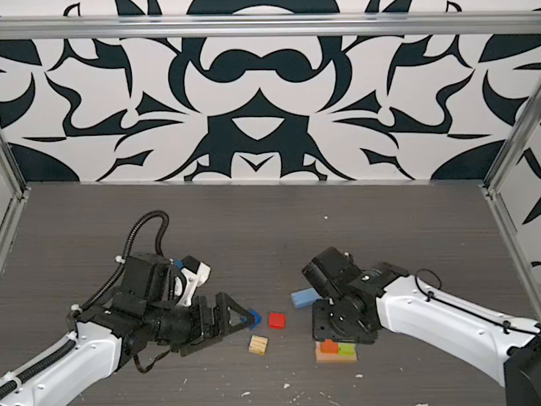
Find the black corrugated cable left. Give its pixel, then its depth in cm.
(65, 342), 57.1 cm
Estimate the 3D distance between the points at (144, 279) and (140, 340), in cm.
8.2
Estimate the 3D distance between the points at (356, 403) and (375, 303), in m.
0.34
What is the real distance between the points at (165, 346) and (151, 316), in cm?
5.9
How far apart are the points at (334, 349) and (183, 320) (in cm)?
32.9
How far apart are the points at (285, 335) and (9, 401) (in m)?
0.59
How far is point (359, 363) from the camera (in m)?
0.94
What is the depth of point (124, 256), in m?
0.70
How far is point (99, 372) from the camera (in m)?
0.60
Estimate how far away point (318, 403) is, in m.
0.89
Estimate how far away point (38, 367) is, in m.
0.51
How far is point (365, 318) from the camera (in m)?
0.66
